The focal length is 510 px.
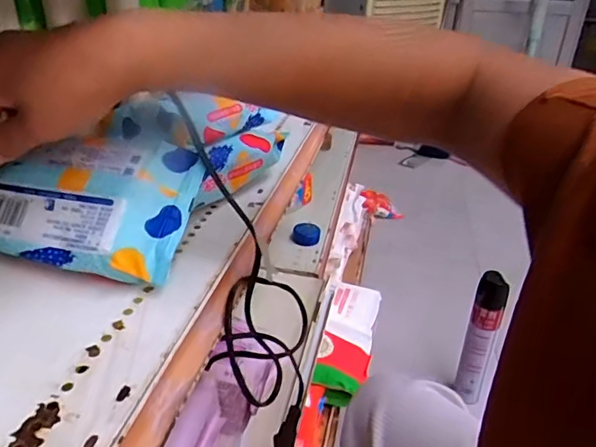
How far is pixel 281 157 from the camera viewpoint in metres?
0.499

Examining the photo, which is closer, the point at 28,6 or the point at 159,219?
the point at 159,219

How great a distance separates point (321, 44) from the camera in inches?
11.84

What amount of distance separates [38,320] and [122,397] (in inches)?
3.57

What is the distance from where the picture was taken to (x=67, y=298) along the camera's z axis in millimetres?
325

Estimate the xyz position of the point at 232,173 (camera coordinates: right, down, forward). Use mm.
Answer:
(-56, -43, 438)

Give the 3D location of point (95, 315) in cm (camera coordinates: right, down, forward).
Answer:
(-12.4, 5.7, 31.2)

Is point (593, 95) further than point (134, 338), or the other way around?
point (134, 338)

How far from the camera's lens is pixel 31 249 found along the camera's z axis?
0.340m

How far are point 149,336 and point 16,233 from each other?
131 millimetres

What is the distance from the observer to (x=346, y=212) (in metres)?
1.497

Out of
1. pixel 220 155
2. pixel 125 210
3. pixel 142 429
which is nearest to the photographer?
pixel 142 429

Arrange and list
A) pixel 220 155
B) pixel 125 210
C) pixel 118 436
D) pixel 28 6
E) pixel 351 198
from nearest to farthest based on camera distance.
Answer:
pixel 118 436, pixel 125 210, pixel 220 155, pixel 28 6, pixel 351 198

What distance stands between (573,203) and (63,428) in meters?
0.264

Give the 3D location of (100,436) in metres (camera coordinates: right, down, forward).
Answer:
(-0.091, 0.099, 0.235)

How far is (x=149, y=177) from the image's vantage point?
331 mm

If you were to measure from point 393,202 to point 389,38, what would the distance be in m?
1.620

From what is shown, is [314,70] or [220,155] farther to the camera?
[220,155]

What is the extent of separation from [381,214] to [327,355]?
974 mm

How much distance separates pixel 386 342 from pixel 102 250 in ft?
4.912

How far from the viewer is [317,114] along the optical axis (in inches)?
13.22

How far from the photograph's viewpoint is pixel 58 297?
0.326m

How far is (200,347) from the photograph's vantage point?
0.318 m
